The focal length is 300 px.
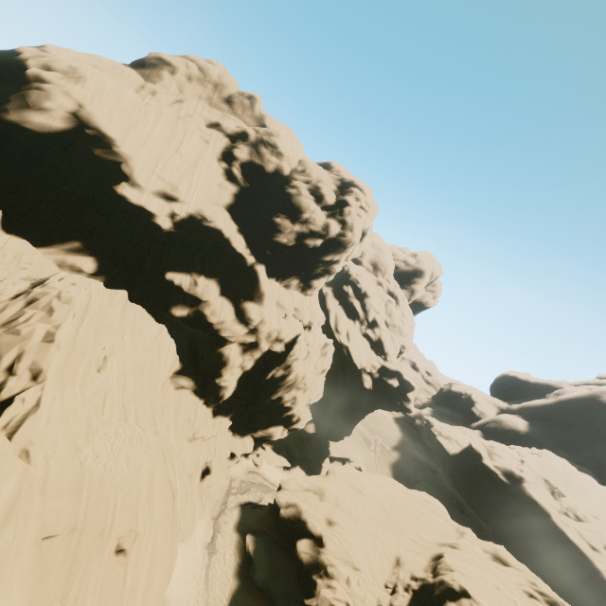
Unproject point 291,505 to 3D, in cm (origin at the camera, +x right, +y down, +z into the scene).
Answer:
(-107, 1824, 2734)

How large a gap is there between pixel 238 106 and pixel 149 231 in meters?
21.6

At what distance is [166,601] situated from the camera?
1858cm

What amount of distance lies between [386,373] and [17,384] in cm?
4912

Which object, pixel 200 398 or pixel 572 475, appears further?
pixel 572 475

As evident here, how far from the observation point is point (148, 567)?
42.7 feet

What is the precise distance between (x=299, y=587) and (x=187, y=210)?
109ft

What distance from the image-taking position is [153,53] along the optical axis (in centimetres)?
3369

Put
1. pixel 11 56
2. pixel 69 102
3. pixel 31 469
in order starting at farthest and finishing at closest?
pixel 11 56
pixel 69 102
pixel 31 469

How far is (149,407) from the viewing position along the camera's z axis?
20.8 metres

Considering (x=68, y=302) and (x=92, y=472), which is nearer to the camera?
(x=92, y=472)

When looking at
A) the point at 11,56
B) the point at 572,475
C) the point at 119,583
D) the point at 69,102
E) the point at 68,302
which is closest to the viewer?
the point at 119,583

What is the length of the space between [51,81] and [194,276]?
60.1 feet

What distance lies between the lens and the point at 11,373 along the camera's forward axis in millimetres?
14250

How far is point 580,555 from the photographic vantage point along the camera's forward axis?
38.7 metres

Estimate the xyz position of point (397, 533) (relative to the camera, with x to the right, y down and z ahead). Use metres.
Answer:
(8.07, 19.75, 25.95)

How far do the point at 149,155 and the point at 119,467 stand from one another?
25.4m

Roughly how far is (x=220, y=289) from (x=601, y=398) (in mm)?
90270

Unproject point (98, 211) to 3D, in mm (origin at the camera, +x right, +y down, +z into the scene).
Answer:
(-18341, -8175, 27109)

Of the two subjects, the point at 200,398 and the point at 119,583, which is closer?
the point at 119,583

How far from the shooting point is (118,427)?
15.9 meters

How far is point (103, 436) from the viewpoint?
14758mm

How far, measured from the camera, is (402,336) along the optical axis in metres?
59.6
